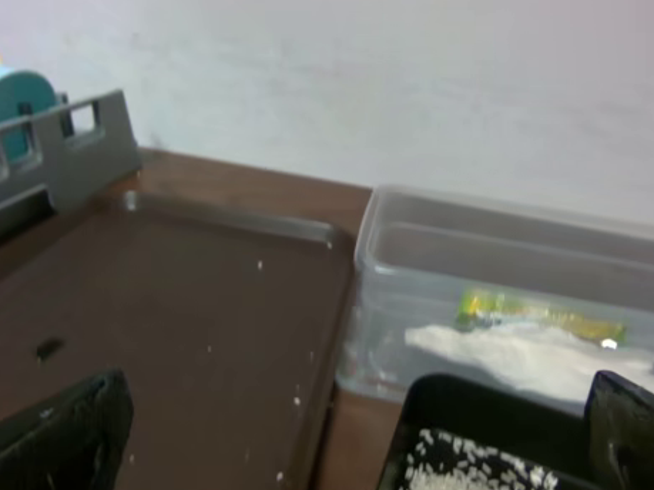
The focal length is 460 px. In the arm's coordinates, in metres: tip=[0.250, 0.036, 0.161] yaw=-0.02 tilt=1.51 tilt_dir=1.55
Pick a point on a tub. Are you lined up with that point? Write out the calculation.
Tub: pixel (570, 295)
Spot straight below the gripper: below the image
Gap right in the image ≈ 0.193 m
Gap up in the image ≈ 0.257 m
Image right, in the arm's axes = (cos(yaw), sin(yaw)) = (cos(-0.02), sin(-0.02)) = (1.000, -0.020)
Image up, in the arm's axes = (-sin(yaw), cos(yaw)) = (0.020, 1.000)
Move = gap right × image right + gap up × image up = 0.193 × (1.000, -0.020) + 0.257 × (0.020, 1.000) = (0.198, 0.253) m
New position = tip + move = (0.250, 0.036) + (0.198, 0.253) = (0.448, 0.289) m
Distance to move = √(0.198² + 0.253²) = 0.321 m
Lined up (within 0.02 m)? 0.321 ≥ 0.02, so no
